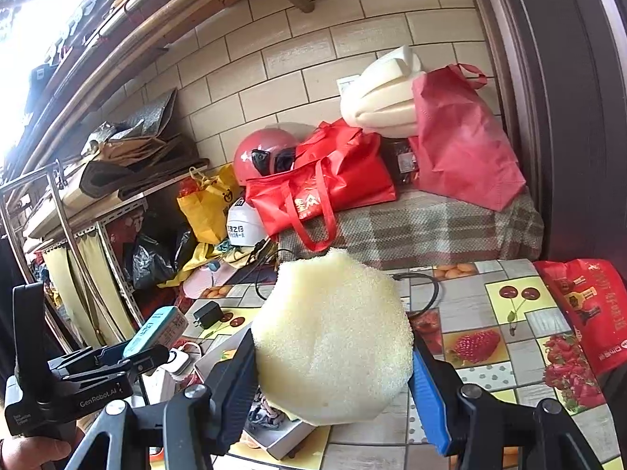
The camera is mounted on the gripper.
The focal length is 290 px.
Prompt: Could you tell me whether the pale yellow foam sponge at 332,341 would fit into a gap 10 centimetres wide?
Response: Yes

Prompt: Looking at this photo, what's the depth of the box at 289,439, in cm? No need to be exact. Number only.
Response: 32

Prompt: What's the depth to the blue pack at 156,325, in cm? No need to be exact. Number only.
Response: 24

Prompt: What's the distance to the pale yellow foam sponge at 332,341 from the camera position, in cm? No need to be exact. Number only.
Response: 11

